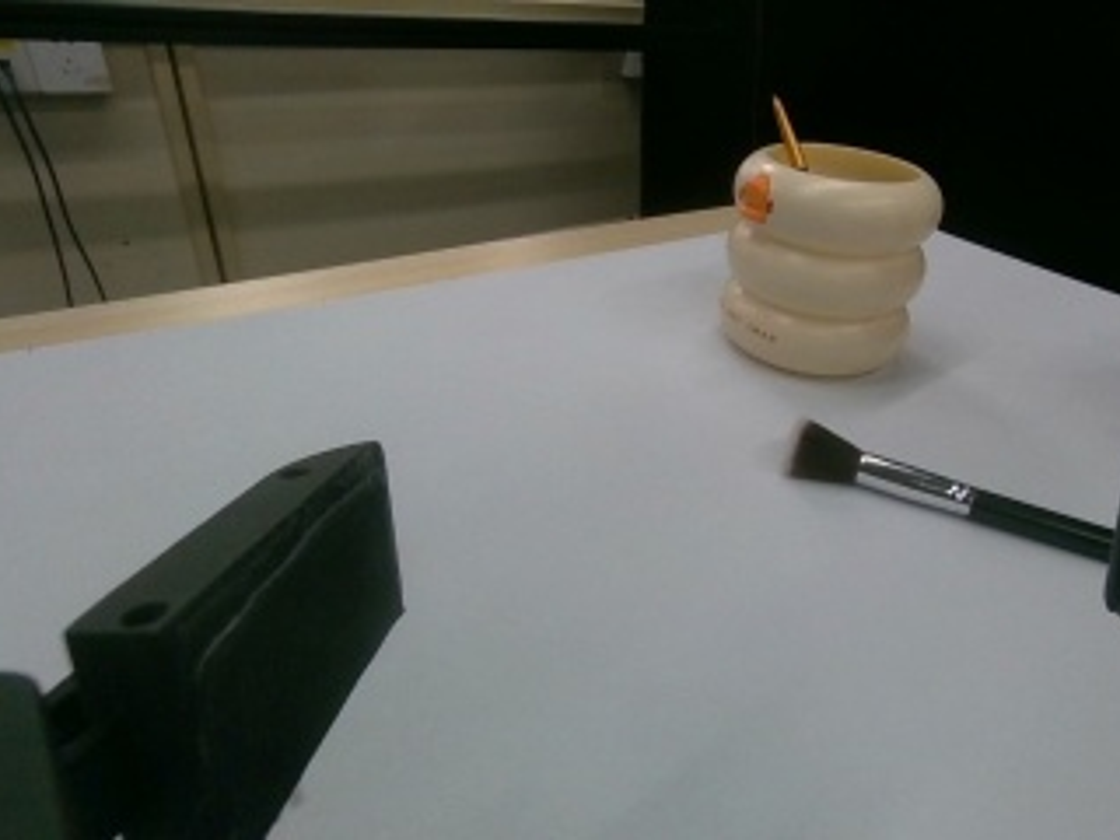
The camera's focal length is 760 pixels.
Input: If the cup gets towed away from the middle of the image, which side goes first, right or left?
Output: right
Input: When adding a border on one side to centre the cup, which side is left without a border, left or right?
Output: left
